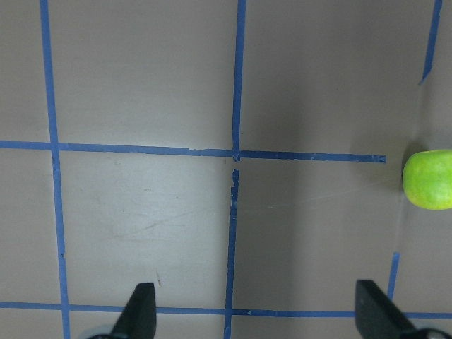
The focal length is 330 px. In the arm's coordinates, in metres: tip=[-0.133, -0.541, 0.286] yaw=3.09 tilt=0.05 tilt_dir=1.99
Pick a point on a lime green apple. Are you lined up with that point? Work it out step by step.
Lime green apple: pixel (427, 171)
Spot straight below the gripper: (233, 179)
Gap right in the image ~ 0.241 m
Gap up in the image ~ 0.011 m
Image right, in the arm's axes = (cos(yaw), sin(yaw)) = (cos(3.09), sin(3.09)) = (-0.999, 0.052)
Image up, in the arm's axes = (-sin(yaw), cos(yaw)) = (-0.052, -0.999)
Move = gap right * image right + gap up * image up = 0.241 * (-0.999, 0.052) + 0.011 * (-0.052, -0.999) = (-0.241, 0.002) m
Target = tip + move = (-0.133, -0.541) + (-0.241, 0.002) = (-0.374, -0.539) m
Length of the move = sqrt((-0.241)**2 + 0.002**2) = 0.241 m
Lined up (within 0.02 m)? 0.241 >= 0.02, so no
